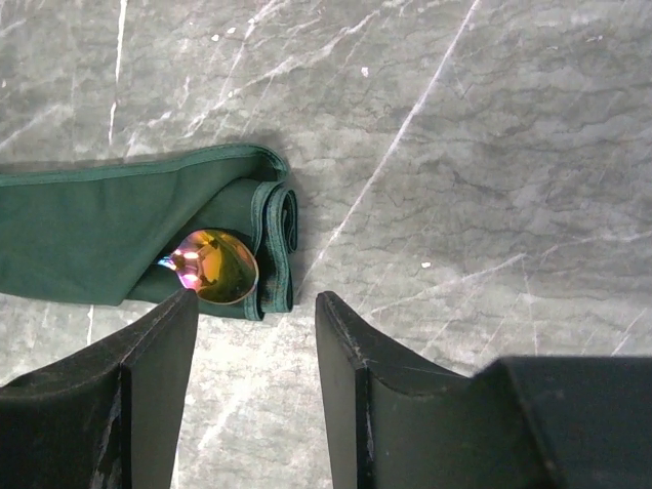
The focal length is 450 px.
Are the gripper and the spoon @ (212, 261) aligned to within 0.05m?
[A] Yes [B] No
B
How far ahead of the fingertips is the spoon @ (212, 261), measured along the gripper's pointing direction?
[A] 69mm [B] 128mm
A
